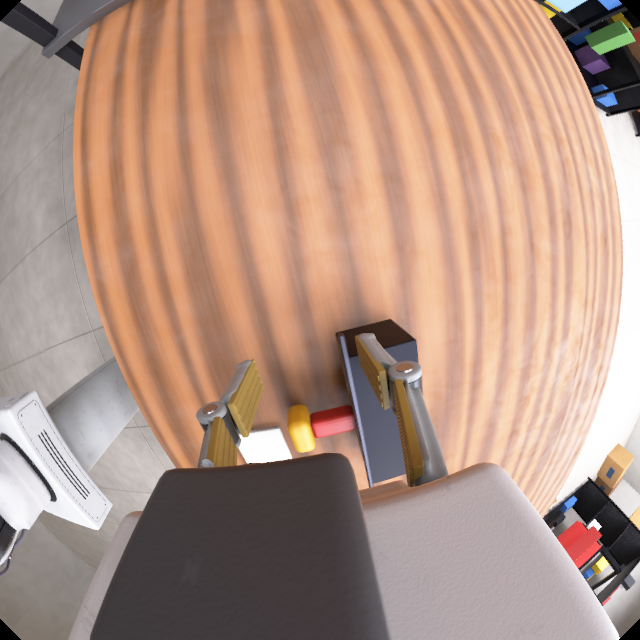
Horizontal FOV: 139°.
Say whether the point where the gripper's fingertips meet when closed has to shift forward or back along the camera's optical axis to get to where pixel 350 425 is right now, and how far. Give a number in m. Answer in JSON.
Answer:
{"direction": "forward", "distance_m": 0.071}

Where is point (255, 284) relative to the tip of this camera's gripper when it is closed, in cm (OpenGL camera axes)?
(-5.4, 6.9, -7.5)

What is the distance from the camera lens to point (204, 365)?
0.262 m

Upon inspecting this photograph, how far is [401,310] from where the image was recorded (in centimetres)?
26.1

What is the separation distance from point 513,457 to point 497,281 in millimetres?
359

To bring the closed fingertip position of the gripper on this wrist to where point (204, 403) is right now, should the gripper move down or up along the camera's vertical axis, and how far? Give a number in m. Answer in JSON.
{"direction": "down", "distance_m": 0.061}

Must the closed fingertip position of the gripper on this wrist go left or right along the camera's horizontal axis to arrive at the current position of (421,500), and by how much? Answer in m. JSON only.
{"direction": "right", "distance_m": 0.027}

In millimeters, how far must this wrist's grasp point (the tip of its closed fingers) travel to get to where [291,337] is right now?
95

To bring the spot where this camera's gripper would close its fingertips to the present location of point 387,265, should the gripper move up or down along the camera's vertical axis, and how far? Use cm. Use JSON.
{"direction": "up", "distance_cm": 8.8}

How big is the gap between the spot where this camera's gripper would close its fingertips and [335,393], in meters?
0.123

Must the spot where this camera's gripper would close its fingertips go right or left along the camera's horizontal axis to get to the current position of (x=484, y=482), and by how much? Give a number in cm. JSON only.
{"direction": "right", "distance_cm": 4.0}

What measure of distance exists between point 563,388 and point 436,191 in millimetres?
429

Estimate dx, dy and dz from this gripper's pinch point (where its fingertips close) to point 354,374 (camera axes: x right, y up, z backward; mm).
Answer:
(35, -8, -35)

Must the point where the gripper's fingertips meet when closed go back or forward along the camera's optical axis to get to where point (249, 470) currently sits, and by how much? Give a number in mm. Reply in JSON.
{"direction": "back", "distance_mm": 137}

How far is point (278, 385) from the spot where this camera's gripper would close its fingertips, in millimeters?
116

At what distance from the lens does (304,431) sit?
0.228 metres

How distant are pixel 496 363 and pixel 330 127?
0.340 metres

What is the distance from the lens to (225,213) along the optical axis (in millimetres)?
223

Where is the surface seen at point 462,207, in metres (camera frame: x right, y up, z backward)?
(0.152, 0.120, -0.236)

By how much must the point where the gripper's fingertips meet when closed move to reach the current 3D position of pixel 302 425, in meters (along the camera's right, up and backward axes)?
(-0.008, -0.062, -0.060)
